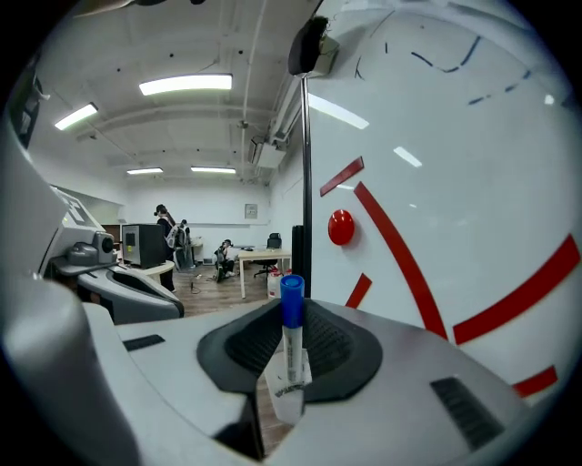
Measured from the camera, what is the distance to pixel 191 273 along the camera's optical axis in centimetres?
341.9

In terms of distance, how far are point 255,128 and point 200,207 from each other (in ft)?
10.077

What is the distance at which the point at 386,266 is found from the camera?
0.247ft

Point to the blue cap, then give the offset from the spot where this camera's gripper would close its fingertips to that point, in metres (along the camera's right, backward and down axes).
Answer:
(291, 302), offset (0.006, 0.008, 0.001)

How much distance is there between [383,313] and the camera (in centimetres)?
7.3

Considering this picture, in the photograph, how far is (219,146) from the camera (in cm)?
307.7

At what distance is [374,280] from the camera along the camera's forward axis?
0.083 m

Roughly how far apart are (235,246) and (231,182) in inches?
87.03

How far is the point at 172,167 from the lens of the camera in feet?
10.947

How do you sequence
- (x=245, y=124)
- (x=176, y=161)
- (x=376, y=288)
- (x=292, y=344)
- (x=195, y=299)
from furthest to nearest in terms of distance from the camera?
1. (x=176, y=161)
2. (x=195, y=299)
3. (x=245, y=124)
4. (x=292, y=344)
5. (x=376, y=288)

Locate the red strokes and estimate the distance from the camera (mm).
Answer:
[399,256], 67 mm

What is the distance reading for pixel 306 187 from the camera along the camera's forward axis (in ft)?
0.597

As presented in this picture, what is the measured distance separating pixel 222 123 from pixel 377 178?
3.542 meters

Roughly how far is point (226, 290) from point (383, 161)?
3.165 m

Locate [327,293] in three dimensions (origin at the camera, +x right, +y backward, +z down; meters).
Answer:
(0.037, -0.134, 0.064)

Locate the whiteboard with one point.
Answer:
(455, 182)

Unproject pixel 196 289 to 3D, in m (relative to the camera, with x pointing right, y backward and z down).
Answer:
(-2.047, -2.464, 1.240)

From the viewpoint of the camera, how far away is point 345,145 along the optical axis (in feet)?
0.356

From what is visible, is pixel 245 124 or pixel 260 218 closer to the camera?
pixel 245 124

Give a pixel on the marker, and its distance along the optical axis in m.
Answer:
[291, 350], 0.109 m

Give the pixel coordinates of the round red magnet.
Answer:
[340, 228]

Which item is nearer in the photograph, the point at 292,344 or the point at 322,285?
the point at 292,344
